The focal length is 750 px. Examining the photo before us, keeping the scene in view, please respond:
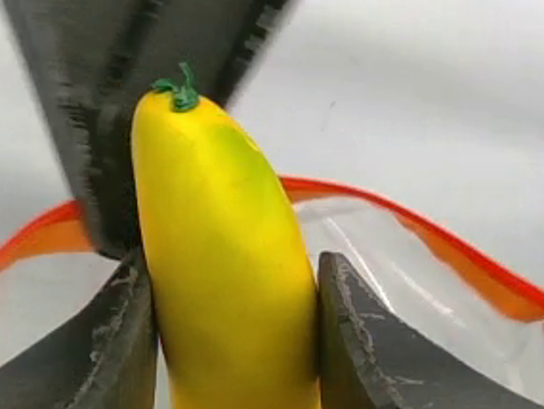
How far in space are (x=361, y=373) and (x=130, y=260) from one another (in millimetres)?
62

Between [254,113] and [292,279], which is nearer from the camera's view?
[292,279]

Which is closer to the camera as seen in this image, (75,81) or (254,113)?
(75,81)

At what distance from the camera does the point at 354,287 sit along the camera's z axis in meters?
0.126

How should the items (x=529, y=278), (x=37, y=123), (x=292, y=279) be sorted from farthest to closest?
(x=37, y=123), (x=529, y=278), (x=292, y=279)

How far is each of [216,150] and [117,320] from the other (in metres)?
0.033

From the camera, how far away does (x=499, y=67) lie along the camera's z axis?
1.629ft

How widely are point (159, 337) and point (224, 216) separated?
2.6 cm

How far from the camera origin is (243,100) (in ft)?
1.577

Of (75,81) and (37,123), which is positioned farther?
(37,123)

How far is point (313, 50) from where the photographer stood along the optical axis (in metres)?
0.504

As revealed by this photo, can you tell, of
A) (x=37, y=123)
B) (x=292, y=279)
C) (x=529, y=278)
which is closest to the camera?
(x=292, y=279)

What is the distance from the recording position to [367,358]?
0.096 metres

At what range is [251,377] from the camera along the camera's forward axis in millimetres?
131

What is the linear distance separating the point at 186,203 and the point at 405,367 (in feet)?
0.157

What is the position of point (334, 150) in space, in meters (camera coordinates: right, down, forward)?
(0.037, -0.035, 0.461)

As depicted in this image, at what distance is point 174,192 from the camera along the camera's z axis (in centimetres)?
12.4

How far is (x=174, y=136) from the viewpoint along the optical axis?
0.123 m

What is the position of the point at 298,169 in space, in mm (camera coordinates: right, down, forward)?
(15, -22, 452)

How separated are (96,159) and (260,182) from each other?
0.037m

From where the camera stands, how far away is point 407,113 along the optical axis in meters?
0.476

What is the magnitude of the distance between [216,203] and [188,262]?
0.037 ft

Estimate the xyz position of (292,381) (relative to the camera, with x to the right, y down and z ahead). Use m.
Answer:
(0.003, 0.031, 0.135)
